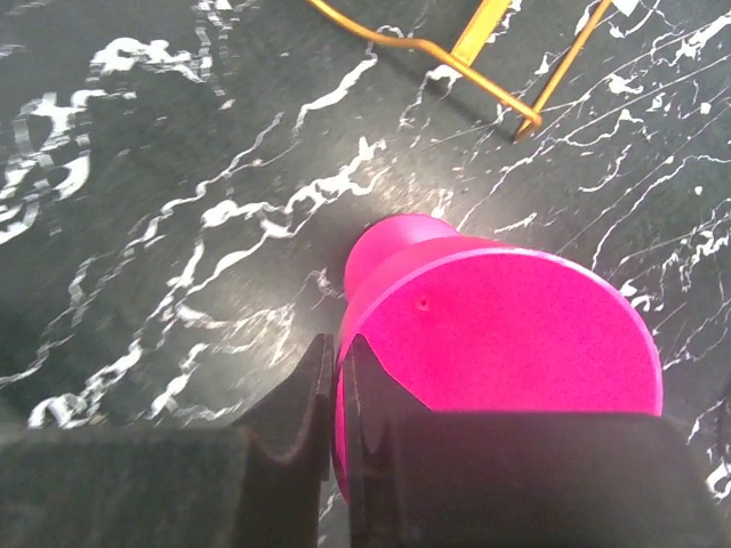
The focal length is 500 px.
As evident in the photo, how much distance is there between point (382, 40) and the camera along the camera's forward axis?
11.00 inches

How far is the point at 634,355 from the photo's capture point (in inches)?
5.15

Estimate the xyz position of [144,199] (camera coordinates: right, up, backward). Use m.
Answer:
(-0.133, 0.045, -0.291)

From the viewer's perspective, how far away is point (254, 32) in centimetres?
28.3

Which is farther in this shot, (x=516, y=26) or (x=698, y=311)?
(x=698, y=311)

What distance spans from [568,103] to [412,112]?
0.093 m

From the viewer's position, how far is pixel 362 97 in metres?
0.292

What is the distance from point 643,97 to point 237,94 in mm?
243

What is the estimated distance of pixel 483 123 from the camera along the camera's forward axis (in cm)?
29.9

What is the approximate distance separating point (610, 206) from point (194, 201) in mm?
254

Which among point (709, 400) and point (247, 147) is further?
point (709, 400)

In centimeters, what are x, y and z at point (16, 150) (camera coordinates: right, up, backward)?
(-20.6, 7.3, -28.2)

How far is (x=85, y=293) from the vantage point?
11.65 inches

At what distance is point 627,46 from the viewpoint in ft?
0.978

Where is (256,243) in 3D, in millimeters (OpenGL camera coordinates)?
(-66, 18, -299)

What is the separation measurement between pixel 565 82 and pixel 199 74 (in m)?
0.216

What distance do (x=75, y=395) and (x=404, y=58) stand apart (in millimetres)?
289

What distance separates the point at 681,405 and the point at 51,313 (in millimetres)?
408

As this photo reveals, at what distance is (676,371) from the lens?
1.074 feet

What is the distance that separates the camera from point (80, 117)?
0.283 metres

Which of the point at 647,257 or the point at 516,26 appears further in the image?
the point at 647,257
